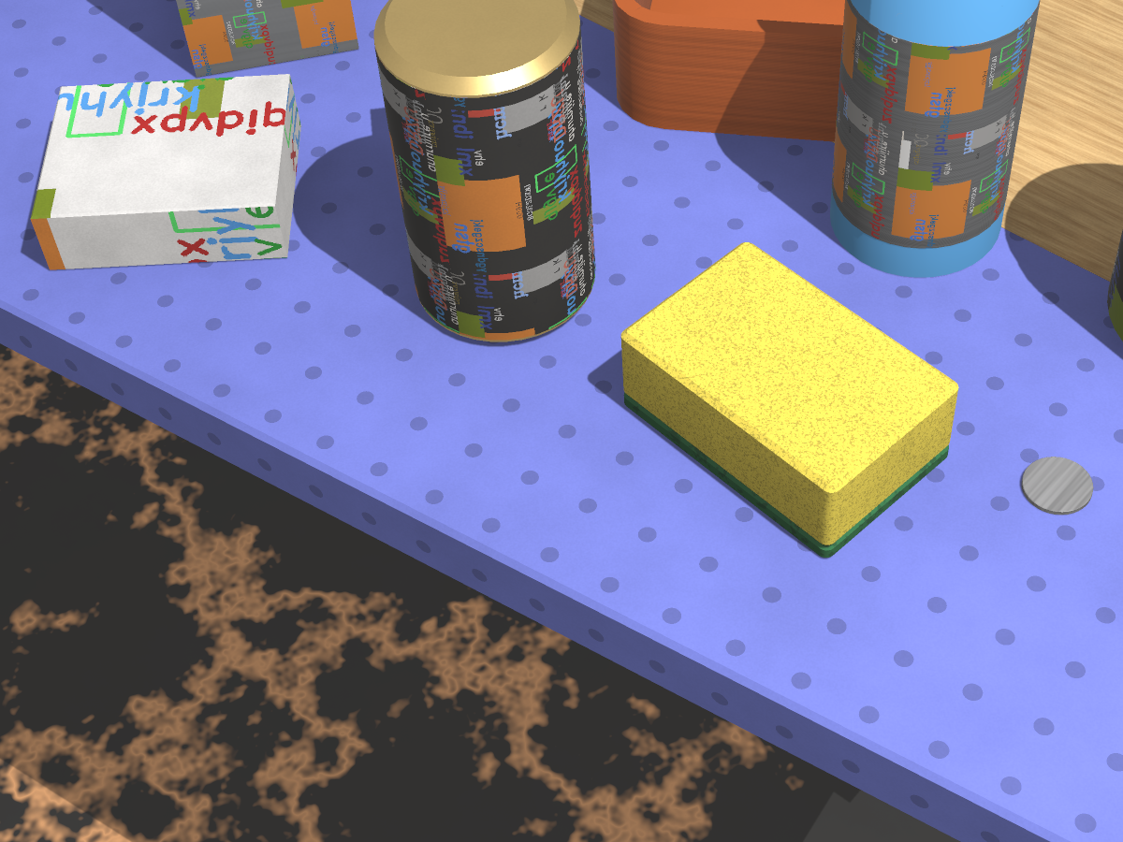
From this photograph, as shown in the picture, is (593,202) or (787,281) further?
(593,202)

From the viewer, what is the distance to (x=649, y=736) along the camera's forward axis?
1314 mm

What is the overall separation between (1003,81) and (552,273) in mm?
163

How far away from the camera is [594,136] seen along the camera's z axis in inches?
29.30

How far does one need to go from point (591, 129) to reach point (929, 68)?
0.17 meters

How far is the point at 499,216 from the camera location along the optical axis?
625 millimetres

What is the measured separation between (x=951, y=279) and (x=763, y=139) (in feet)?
0.33

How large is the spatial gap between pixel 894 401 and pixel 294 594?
0.87 meters

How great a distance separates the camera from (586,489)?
2.081 feet

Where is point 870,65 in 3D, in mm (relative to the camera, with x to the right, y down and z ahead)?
(102, -117, 625)

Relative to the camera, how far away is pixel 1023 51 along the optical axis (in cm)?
62.1

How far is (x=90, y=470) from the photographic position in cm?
149.4

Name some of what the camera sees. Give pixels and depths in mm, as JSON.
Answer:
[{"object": "can", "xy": [490, 160], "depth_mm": 606}, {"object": "sponge", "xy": [788, 397], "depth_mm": 606}]

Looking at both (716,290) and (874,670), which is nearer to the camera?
(874,670)

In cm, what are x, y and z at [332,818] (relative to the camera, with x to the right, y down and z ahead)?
(-15.5, 26.9, 128.8)

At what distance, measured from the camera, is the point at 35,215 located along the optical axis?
693mm

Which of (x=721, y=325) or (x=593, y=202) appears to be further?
(x=593, y=202)

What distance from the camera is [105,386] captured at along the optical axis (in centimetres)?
70.2
